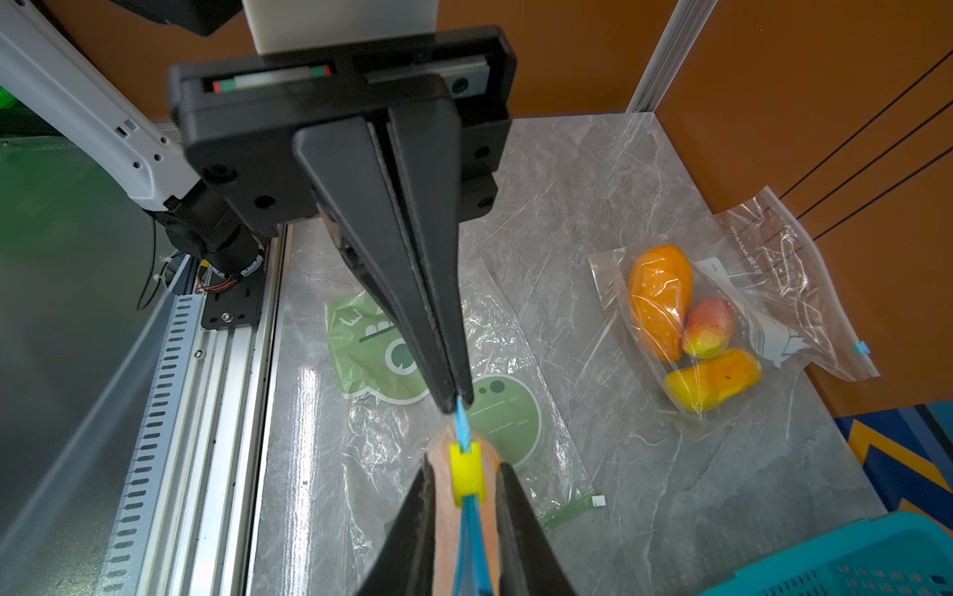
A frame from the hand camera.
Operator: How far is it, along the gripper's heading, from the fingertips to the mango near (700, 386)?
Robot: Something like 24cm.
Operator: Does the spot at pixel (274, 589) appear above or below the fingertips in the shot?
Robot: In the shot, the spot at pixel (274, 589) is below the fingertips.
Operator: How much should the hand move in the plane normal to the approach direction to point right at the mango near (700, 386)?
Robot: You'd move 27cm to the right and 17cm down.
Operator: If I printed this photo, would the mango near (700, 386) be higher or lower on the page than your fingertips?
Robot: In the photo, the mango near (700, 386) appears higher than the fingertips.
